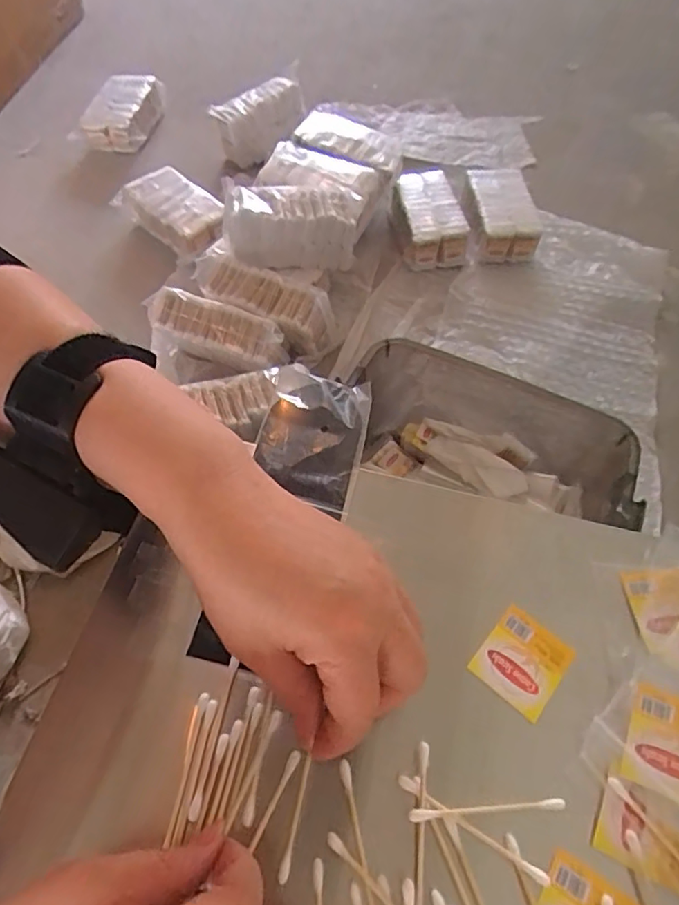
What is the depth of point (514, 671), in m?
0.275
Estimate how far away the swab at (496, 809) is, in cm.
23.9
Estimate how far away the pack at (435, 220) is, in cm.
108.1
